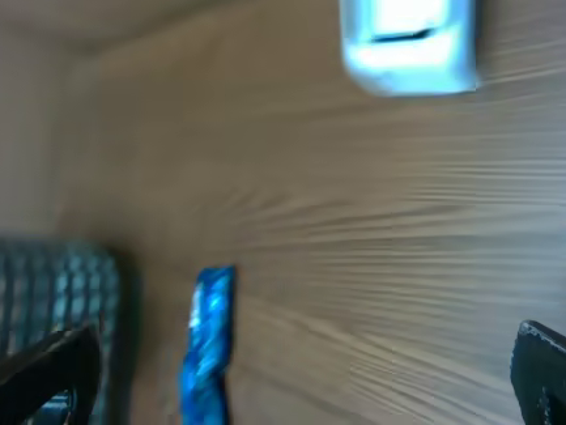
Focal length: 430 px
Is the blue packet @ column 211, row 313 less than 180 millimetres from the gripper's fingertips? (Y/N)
N
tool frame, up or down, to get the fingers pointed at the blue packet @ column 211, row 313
down
